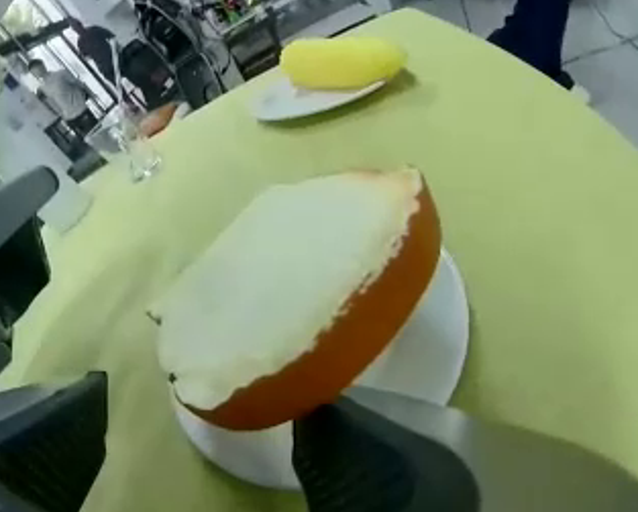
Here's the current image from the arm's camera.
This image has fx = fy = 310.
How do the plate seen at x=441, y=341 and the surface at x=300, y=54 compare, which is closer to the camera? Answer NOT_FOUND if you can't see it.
plate seen at x=441, y=341
